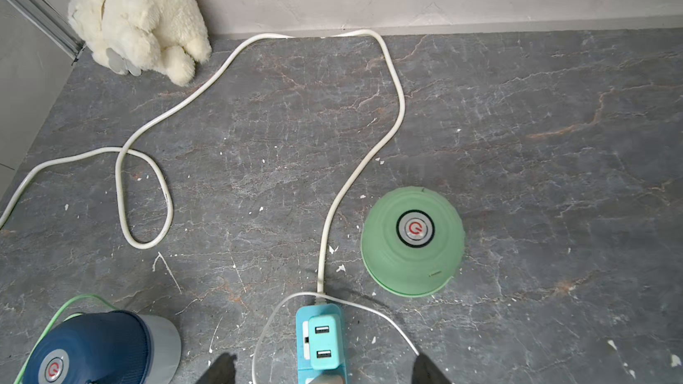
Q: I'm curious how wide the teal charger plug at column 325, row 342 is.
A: Around 28 millimetres across.
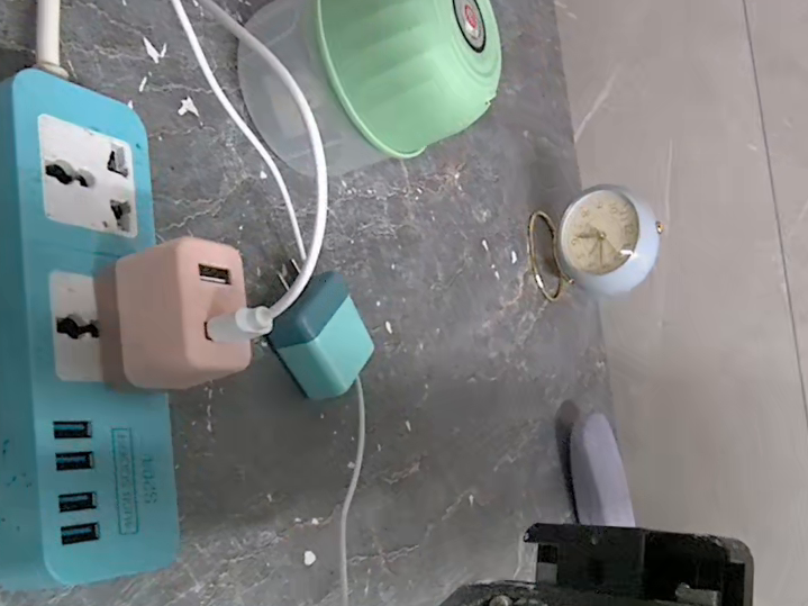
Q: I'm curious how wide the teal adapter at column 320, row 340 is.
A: Around 44 millimetres across.
